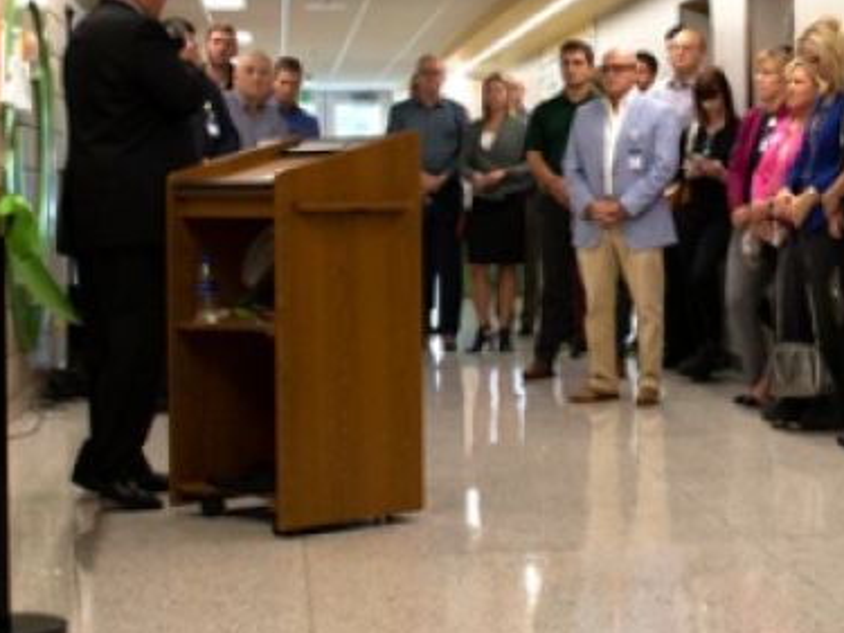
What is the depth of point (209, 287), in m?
5.043
